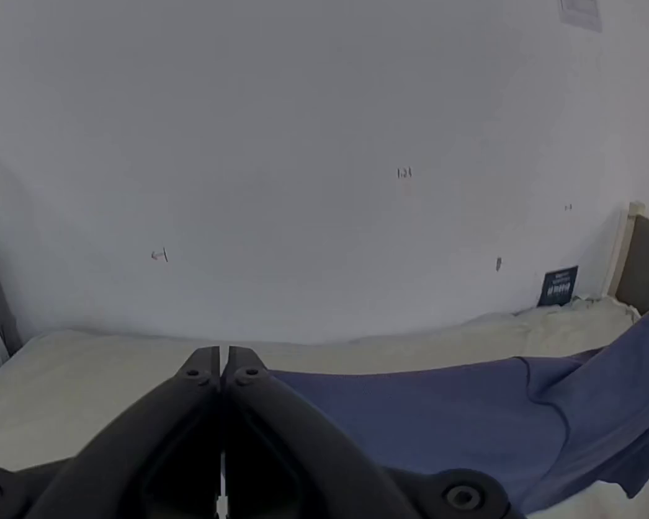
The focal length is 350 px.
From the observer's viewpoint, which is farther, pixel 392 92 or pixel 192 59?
pixel 392 92

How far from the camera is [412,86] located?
779mm

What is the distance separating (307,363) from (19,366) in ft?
2.63

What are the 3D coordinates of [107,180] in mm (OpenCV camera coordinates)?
(-552, -193, 762)

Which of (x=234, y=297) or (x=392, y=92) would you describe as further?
(x=234, y=297)

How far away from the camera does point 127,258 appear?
862 millimetres

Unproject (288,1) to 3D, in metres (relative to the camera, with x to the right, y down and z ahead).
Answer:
(-0.047, -0.578, 0.652)

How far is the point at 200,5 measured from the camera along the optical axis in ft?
2.04

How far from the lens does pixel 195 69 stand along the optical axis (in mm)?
686

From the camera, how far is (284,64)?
2.343ft

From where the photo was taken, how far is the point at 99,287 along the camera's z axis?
2.916 ft

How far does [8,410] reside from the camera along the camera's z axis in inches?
21.97

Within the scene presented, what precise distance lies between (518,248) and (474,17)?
26.12 inches

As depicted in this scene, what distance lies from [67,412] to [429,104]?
3.718 feet

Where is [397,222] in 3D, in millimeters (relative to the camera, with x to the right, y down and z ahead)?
(192, -91, 918)

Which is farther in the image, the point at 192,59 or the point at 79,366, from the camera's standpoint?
the point at 79,366

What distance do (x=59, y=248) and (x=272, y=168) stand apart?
67.2cm

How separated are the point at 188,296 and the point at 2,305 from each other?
742 mm

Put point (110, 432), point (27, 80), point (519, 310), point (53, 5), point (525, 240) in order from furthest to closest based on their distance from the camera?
point (519, 310) > point (525, 240) > point (27, 80) > point (53, 5) > point (110, 432)

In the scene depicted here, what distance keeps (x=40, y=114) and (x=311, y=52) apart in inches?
28.89

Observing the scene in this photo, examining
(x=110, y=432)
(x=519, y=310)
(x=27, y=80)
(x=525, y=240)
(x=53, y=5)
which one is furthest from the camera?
(x=519, y=310)

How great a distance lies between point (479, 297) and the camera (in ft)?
3.50

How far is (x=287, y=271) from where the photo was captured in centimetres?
93.3
